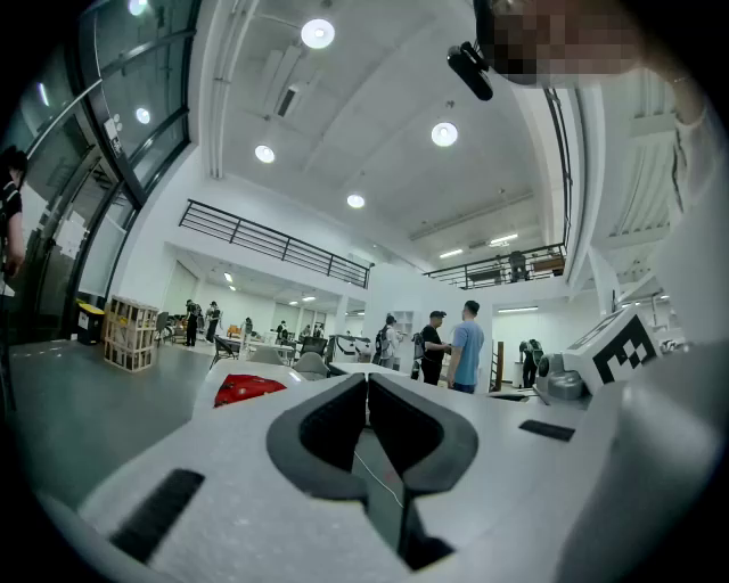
[INFO] the backpack at 247,389 z distance from camera: 0.51 m
